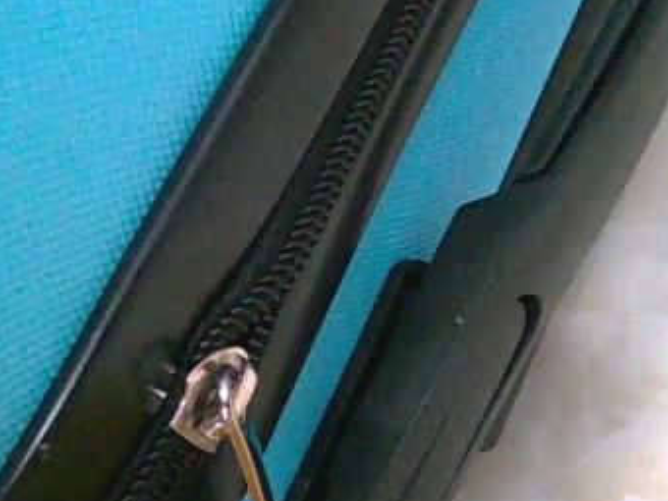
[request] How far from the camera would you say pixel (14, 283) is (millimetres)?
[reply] I'd say 80 millimetres.
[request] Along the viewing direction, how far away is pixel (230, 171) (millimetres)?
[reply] About 88 millimetres from the camera.
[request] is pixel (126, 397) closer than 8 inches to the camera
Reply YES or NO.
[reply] YES
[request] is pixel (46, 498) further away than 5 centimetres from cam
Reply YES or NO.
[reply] YES
